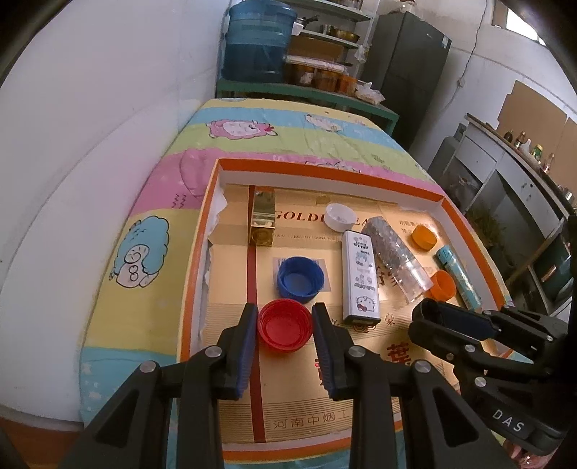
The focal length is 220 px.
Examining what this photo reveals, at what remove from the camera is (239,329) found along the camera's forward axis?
94mm

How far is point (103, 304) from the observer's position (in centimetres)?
11.8

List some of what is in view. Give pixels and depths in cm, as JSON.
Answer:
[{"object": "green bench", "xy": [307, 92], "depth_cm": 70.9}]

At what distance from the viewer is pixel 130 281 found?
0.438ft

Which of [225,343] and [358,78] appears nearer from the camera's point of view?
[225,343]

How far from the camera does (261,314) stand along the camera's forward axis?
0.118 meters

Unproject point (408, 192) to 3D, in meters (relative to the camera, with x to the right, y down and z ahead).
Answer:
(0.154, -0.075, 0.242)

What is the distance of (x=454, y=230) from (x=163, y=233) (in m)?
0.334

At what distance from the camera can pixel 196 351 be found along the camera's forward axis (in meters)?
0.109

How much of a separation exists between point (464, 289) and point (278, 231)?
20.1 centimetres

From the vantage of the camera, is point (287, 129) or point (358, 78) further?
point (358, 78)

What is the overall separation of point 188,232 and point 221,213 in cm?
3.3

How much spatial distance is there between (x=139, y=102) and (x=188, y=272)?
214 millimetres

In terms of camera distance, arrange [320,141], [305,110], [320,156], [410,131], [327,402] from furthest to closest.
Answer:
[410,131] → [305,110] → [320,141] → [320,156] → [327,402]

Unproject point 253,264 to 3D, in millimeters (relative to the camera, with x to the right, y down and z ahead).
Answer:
(-23, 9, 156)

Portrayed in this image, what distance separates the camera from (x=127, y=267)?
0.460 ft

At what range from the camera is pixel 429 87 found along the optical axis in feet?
4.203

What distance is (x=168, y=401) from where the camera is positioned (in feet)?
0.202
